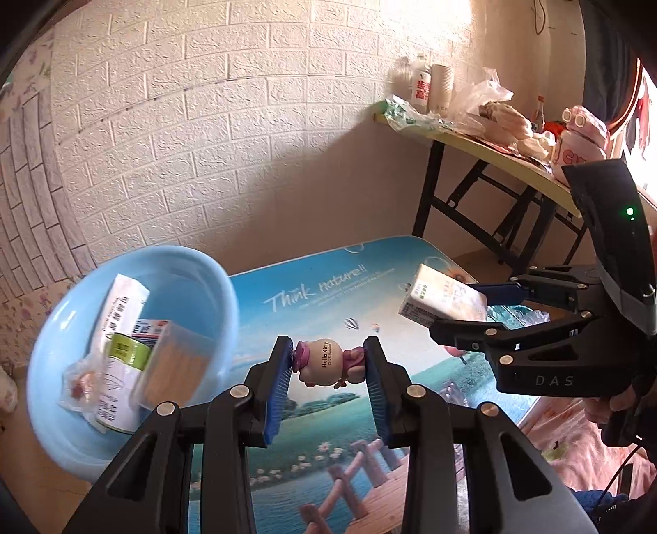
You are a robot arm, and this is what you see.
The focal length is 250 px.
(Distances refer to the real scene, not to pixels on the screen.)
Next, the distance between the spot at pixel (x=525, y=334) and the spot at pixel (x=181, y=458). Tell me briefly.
Looks like 6 inches.
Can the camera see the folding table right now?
Yes.
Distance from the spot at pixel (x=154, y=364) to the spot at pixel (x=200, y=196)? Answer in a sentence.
I'd say 20 inches.
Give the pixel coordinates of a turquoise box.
I can't see the turquoise box here.
